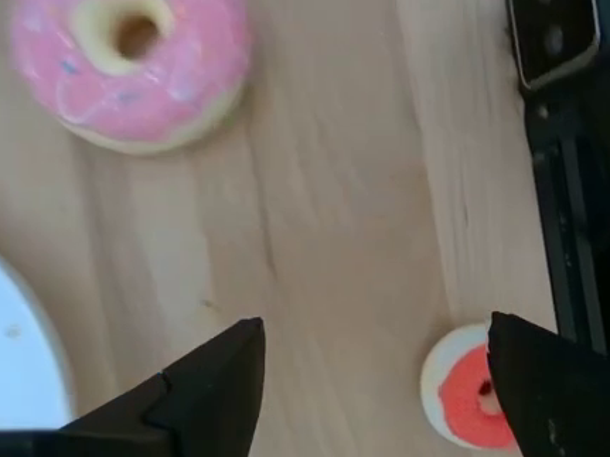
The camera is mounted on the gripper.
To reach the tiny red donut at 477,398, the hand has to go right.
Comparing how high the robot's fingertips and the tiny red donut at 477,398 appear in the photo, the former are higher.
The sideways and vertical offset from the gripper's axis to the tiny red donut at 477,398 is 4.9 cm right and 6.6 cm down.
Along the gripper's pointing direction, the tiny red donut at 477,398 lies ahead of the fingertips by 5.7 cm.
